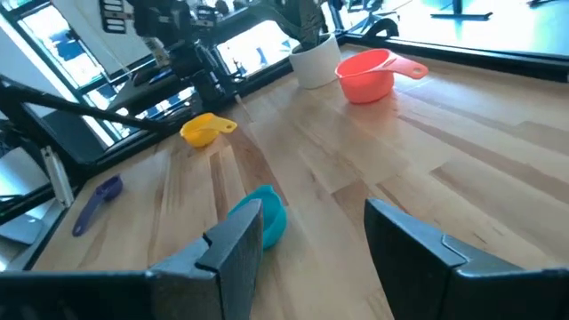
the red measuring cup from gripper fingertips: 0.35 m.
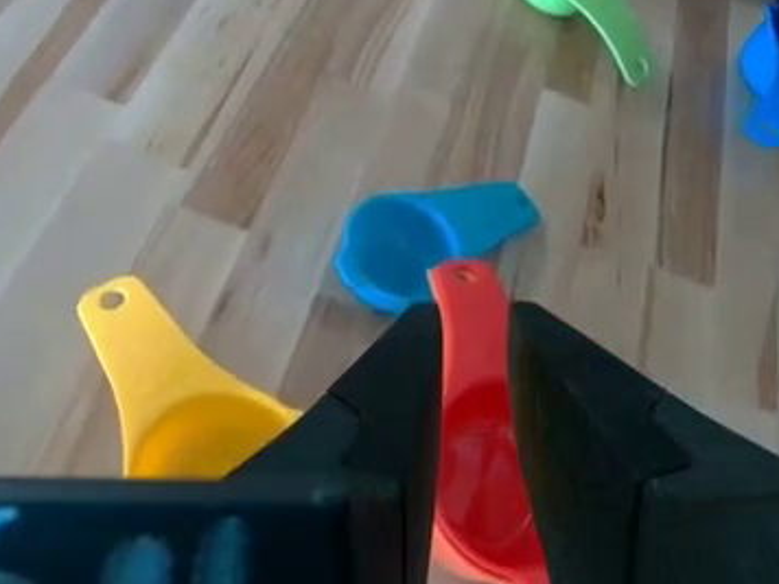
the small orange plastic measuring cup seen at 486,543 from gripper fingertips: 0.20 m.
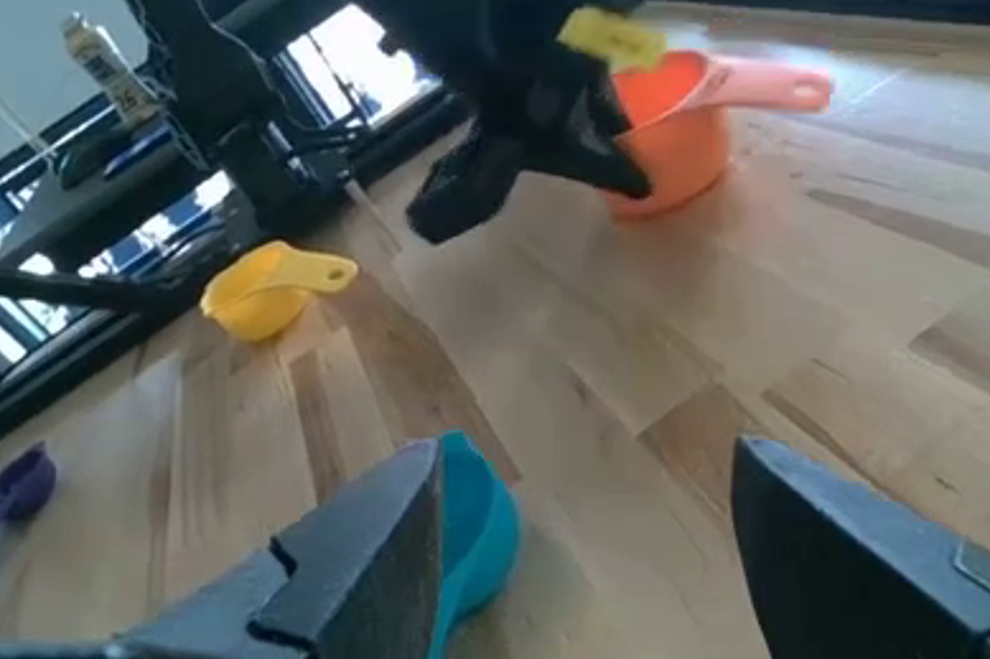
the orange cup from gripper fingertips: 0.36 m.
